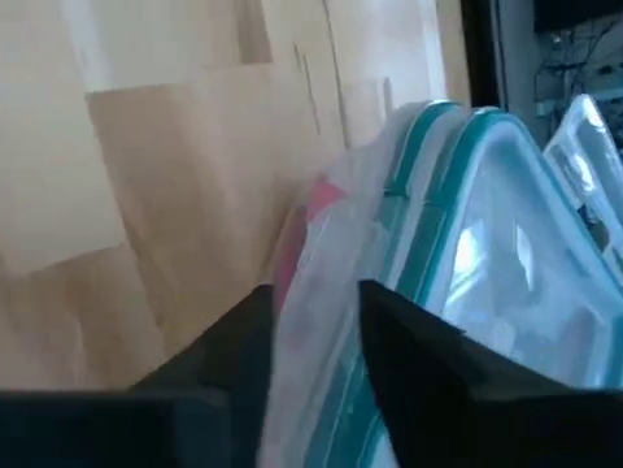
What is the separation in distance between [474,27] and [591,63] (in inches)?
110.42

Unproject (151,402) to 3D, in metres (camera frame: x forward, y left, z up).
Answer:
(0.034, 0.013, -0.014)

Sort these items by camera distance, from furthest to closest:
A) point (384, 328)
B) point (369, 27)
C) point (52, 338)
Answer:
point (369, 27) > point (52, 338) > point (384, 328)

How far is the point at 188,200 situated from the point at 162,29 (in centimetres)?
6.6

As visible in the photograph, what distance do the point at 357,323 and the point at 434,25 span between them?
0.244 meters

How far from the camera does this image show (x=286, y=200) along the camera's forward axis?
0.663 ft

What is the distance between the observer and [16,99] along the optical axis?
0.125 m

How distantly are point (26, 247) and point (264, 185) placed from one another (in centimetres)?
9.8

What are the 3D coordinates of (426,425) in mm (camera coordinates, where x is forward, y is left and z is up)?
(70, -18, -31)

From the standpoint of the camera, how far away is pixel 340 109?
22.6 centimetres

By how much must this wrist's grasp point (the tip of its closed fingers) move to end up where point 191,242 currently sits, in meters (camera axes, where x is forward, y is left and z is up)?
(0.058, 0.050, 0.015)

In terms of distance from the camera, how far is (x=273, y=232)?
0.197 metres

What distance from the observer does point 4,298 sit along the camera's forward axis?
0.407 feet

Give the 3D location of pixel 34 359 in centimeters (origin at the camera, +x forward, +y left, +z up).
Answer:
(13.0, 9.0, -4.1)

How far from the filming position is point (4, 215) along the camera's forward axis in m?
0.123

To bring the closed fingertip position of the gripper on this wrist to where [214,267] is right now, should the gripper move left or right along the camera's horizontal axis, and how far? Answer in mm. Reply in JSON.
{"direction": "left", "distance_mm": 43}

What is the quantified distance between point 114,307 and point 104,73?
83 millimetres

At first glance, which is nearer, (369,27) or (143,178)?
(143,178)

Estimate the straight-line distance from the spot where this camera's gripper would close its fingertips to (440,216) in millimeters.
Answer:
40

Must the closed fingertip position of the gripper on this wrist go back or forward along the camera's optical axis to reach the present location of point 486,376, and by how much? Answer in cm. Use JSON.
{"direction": "back", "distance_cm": 4.5}

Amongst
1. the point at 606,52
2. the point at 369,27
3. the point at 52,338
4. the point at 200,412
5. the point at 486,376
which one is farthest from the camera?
the point at 606,52

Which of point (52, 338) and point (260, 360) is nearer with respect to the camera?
point (260, 360)

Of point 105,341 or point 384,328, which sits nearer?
point 384,328

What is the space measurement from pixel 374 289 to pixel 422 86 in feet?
0.699

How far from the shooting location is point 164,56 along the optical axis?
0.516 feet

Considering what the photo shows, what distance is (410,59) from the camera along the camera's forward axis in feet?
0.874

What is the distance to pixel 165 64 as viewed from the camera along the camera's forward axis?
158 millimetres
